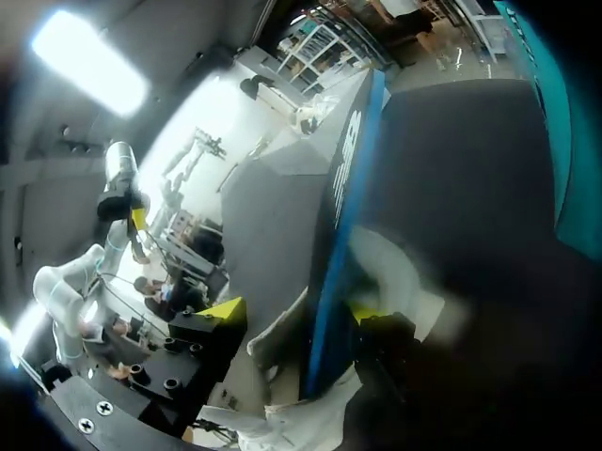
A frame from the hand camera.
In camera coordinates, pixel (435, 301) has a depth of 0.14 meters.
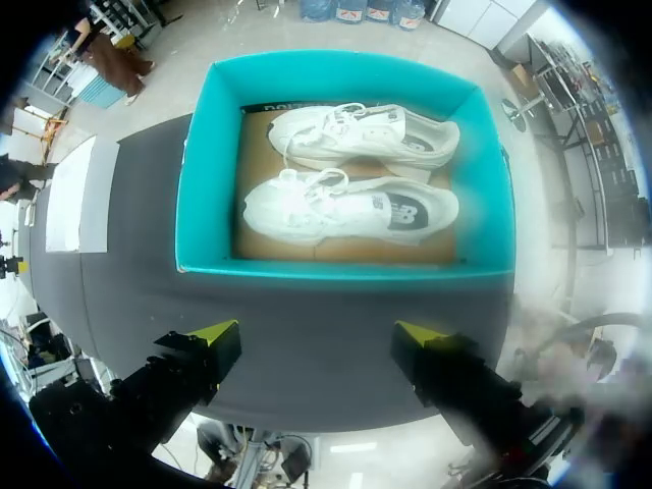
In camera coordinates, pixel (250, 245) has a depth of 0.34 meters.
